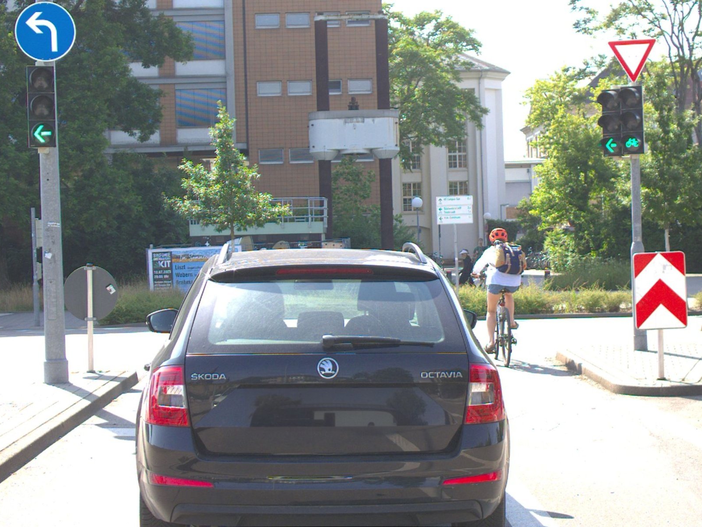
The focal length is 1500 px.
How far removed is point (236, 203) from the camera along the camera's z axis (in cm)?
4234

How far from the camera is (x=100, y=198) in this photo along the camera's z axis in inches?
2142

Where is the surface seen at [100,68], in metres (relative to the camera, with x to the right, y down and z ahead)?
(-9.21, -7.11, 55.12)

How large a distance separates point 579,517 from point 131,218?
54.2 meters

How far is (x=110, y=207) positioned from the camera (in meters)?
54.3

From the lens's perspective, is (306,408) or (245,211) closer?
(306,408)

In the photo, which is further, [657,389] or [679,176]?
[679,176]

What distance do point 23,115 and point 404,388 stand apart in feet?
164

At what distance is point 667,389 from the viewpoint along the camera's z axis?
47.7 feet

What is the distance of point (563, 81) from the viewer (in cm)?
7940

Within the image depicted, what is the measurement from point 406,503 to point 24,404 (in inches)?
286

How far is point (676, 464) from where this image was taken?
33.6 ft

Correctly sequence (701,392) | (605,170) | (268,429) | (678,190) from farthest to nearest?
(605,170) > (678,190) > (701,392) > (268,429)

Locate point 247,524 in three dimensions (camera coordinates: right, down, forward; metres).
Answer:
(-0.43, 1.08, 6.28)

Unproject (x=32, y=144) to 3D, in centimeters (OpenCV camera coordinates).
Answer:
(-1143, -424, 5381)

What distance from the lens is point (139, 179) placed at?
55209mm

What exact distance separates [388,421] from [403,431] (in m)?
0.10

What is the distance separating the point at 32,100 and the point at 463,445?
4994 centimetres

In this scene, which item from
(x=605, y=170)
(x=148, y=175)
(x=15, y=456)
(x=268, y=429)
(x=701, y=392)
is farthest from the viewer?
(x=605, y=170)

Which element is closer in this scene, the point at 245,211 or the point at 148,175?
the point at 245,211

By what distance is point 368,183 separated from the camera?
227 feet

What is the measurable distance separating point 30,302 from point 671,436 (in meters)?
42.9

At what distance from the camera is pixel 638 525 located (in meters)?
8.20
